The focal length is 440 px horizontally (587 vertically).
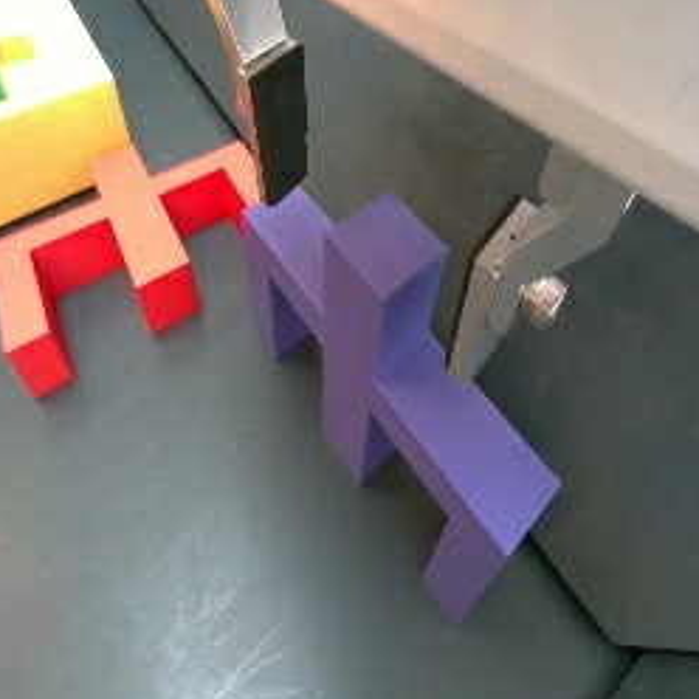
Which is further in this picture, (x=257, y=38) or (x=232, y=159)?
(x=232, y=159)

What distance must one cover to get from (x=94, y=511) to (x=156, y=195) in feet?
0.467

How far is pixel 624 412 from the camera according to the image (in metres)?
0.184

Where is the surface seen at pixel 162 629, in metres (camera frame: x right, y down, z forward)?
(-0.078, 0.088, 0.180)

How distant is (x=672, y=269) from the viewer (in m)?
0.178

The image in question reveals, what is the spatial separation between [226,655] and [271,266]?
0.413ft

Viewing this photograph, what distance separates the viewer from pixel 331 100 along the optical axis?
285mm

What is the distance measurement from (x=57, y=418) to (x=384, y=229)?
0.612 feet

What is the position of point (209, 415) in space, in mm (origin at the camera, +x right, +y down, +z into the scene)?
(-73, 26, 230)

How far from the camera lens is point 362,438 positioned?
19.2cm

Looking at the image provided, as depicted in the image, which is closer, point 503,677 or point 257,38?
point 257,38

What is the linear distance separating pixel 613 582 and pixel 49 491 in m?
0.254

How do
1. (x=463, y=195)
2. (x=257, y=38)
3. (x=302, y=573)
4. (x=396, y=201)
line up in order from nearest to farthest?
(x=257, y=38), (x=396, y=201), (x=302, y=573), (x=463, y=195)

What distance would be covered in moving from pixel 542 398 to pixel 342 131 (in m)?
0.170

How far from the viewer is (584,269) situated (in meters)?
0.196

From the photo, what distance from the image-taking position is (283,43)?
0.144 meters

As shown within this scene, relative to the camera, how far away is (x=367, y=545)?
0.203 metres

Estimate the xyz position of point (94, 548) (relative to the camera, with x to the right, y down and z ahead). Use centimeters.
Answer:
(-11.5, 6.7, 19.4)

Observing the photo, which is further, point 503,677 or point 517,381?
point 517,381

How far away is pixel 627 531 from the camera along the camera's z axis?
0.181 m

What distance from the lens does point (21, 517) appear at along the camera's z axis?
0.198m

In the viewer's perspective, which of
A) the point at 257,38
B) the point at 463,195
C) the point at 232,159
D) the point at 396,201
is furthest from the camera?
the point at 232,159

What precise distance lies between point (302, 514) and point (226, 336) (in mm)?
94
